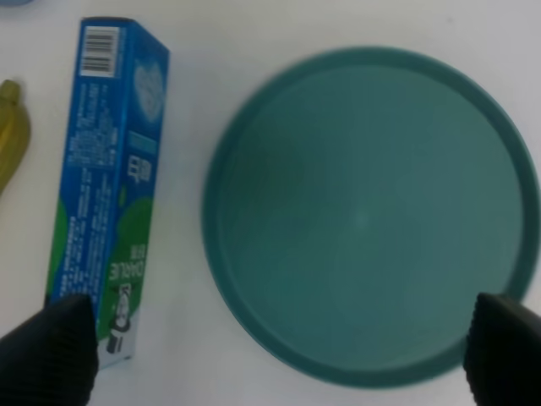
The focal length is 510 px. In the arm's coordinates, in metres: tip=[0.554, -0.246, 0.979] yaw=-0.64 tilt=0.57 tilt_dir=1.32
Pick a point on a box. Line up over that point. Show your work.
Box: pixel (105, 183)
Going straight down, the gripper lands at: (357, 294)
Gap right in the picture ≈ -0.161 m
Gap up in the picture ≈ 0.076 m
Picture right, in the arm's axes = (cos(yaw), sin(yaw)) = (cos(-0.64), sin(-0.64)) = (0.802, -0.597)
Picture up, in the arm's axes = (-sin(yaw), cos(yaw)) = (0.597, 0.802)
Move = gap right * picture right + gap up * picture up = -0.161 * (0.802, -0.597) + 0.076 * (0.597, 0.802) = (-0.084, 0.157) m
Target = tip + move = (0.554, -0.246) + (-0.084, 0.157) = (0.470, -0.089) m
Length of the move = sqrt((-0.084)^2 + 0.157^2) = 0.178 m
Already lined up (within 0.02 m)? 0.178 >= 0.02, so no
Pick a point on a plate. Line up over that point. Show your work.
Plate: pixel (363, 221)
Going straight down, the gripper lands at: (357, 294)
Gap right in the picture ≈ 0.006 m
Gap up in the picture ≈ 0.051 m
Picture right, in the arm's axes = (cos(yaw), sin(yaw)) = (cos(-0.64), sin(-0.64)) = (0.802, -0.597)
Picture up, in the arm's axes = (-sin(yaw), cos(yaw)) = (0.597, 0.802)
Move = gap right * picture right + gap up * picture up = 0.006 * (0.802, -0.597) + 0.051 * (0.597, 0.802) = (0.035, 0.037) m
Target = tip + move = (0.554, -0.246) + (0.035, 0.037) = (0.589, -0.209) m
Length of the move = sqrt(0.035^2 + 0.037^2) = 0.051 m
Already lined up (within 0.02 m)? 0.051 >= 0.02, so no
